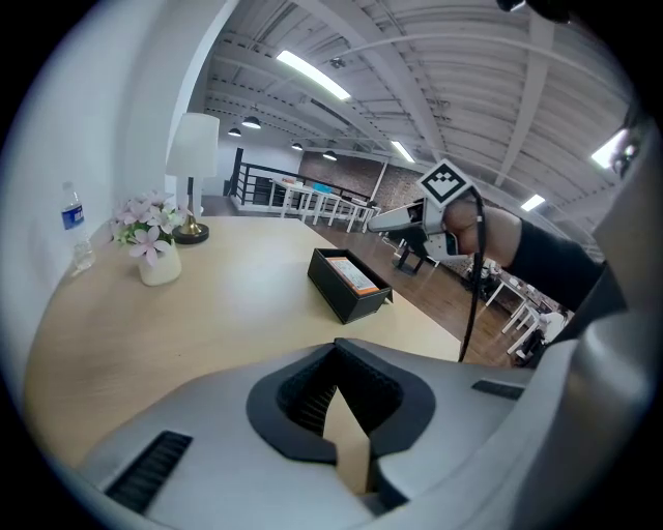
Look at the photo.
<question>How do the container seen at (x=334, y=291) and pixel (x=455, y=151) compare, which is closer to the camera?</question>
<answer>the container seen at (x=334, y=291)</answer>
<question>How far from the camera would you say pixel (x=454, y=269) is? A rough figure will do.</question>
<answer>13 ft</answer>
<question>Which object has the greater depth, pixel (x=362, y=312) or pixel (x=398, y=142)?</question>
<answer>pixel (x=398, y=142)</answer>
